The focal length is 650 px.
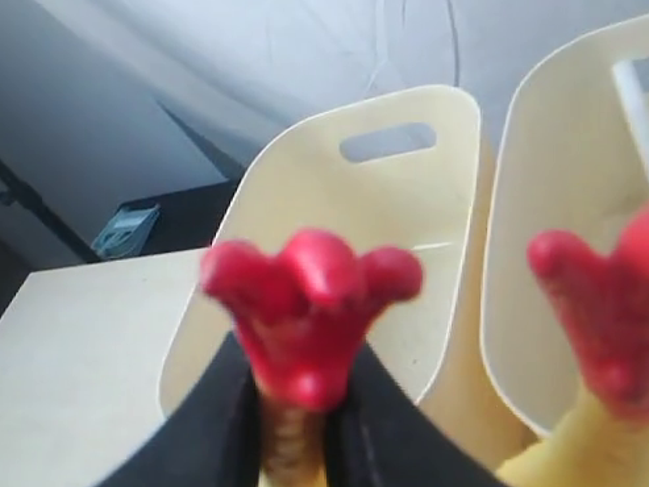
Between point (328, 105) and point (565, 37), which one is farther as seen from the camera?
point (328, 105)

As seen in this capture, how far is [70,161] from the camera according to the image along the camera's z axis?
118.6cm

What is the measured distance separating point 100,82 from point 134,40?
16.1 cm

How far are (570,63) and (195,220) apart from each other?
82.4 cm

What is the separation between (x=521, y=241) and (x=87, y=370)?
48.8cm

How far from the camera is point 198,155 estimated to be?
3.492ft

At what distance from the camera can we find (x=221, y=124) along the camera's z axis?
0.961m

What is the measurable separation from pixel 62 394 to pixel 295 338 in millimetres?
648

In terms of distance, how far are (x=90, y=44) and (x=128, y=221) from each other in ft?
1.398

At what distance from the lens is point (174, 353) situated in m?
0.390

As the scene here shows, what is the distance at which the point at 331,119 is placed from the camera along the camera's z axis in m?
0.479

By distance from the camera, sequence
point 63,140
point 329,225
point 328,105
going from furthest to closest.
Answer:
point 63,140 > point 328,105 > point 329,225

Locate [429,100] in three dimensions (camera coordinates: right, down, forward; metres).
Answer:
(0.071, -0.096, 0.437)

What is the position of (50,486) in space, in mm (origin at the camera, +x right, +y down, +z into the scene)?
(-244, 215, 586)

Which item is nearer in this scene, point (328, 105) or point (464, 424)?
point (464, 424)

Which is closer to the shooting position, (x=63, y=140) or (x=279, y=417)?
(x=279, y=417)

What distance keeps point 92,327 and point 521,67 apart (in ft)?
1.684

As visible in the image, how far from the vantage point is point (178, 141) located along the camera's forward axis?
104.9cm

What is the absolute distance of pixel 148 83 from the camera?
2.998ft

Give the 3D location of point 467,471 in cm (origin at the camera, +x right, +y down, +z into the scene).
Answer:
(1.6, 2.5, 7.4)

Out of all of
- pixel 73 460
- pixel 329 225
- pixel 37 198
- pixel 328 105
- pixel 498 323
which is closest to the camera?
pixel 498 323

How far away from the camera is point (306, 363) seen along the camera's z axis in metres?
0.088

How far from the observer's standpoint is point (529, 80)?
38.2 cm
